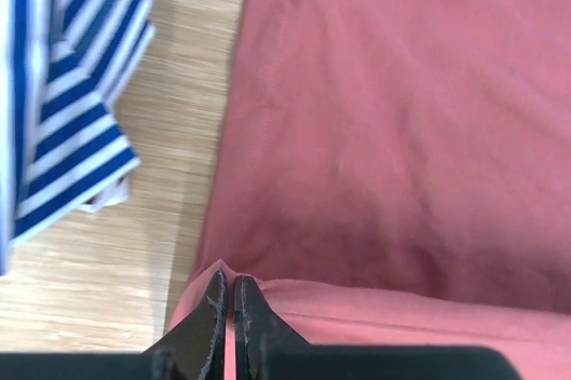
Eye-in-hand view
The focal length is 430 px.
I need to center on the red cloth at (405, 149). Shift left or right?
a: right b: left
a
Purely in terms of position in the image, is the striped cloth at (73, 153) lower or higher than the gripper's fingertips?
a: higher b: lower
a
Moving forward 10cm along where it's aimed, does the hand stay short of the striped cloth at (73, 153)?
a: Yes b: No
b
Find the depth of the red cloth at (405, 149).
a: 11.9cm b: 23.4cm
b
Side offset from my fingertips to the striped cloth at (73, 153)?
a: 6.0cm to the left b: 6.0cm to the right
a
